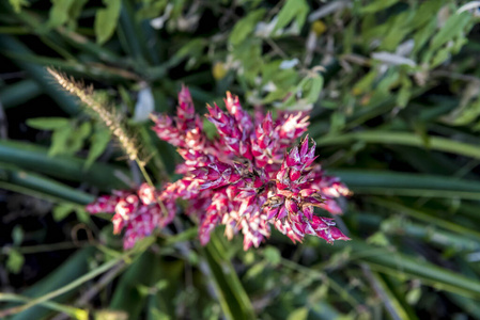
How far from the camera would you say the clump of grass at x=101, y=113 is (inches)? A rough figure will do. Tell me briefly.

Estimated at 11 inches.

Measure the straight-line distance from the clump of grass at x=101, y=113 to the green leaf at x=48, y=123. Report lengths in inches. A rough figure will do. Tell me briefly.

Best guess: 7 inches.

If I'm looking through this camera, how far away is the spot at pixel x=59, y=225 (inches)? A rough figure will do. Tell me briefly.

Roughly 23 inches from the viewpoint.

The spot at pixel x=61, y=239 from the spot at pixel x=18, y=159, distance (inches)? A rough figure will do. Tell me briefly.

It comes to 7 inches.

between the spot at pixel x=61, y=239 and the spot at pixel x=18, y=159 which is further from camera
Tell me briefly.

The spot at pixel x=61, y=239, it's more distant.

distance camera the green leaf at x=48, y=123
Report lengths in inches. A rough figure will do. Tell me briefly.

Estimated at 17 inches.

What's the distance from my viewpoint to the spot at pixel x=337, y=80 (inches)? A rough figure will do. Tell me briefly.

It's 20 inches away.

